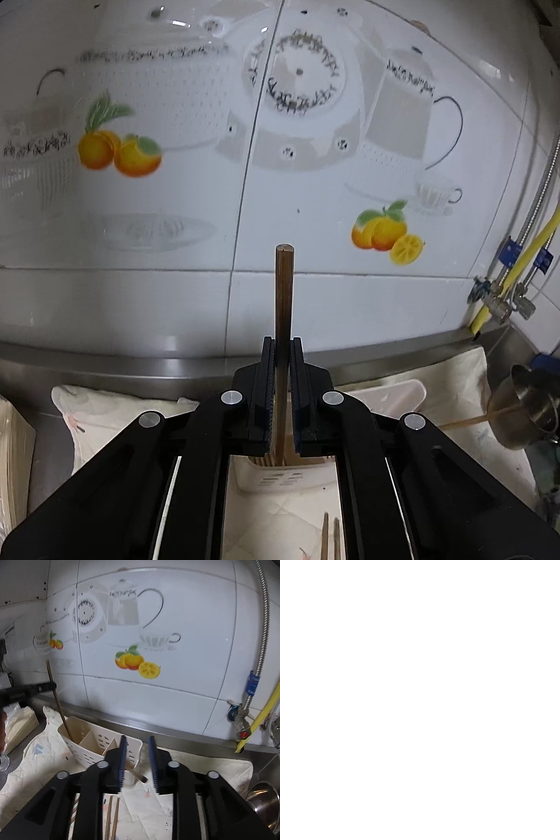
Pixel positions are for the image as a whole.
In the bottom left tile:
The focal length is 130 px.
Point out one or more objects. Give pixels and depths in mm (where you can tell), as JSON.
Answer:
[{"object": "cream slotted utensil caddy", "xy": [93, 751]}, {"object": "quilted cream cloth", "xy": [35, 762], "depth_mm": 302}, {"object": "steel bowl", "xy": [266, 797]}, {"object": "glass", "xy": [4, 760]}, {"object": "brown utensil", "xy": [136, 774]}]

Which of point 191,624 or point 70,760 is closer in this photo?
point 191,624

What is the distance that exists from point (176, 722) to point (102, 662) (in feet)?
0.758

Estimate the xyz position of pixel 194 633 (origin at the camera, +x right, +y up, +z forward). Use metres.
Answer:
(0.097, 0.120, 0.203)

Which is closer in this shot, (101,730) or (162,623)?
(162,623)

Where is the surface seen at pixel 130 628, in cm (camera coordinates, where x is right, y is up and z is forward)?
(-1.8, 14.0, 23.3)

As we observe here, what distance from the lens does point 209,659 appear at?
0.712 ft

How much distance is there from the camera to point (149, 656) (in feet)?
0.834

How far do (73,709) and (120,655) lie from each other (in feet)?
0.778

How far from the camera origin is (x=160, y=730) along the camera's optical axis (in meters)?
0.327

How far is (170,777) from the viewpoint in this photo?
7.0 centimetres

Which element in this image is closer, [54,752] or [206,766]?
[206,766]

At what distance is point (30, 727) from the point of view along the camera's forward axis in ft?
1.373

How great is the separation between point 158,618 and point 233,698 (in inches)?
8.70

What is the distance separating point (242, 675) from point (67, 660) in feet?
1.388

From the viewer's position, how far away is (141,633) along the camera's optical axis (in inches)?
9.16

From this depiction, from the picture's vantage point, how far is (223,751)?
283mm

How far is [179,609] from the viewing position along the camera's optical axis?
187mm
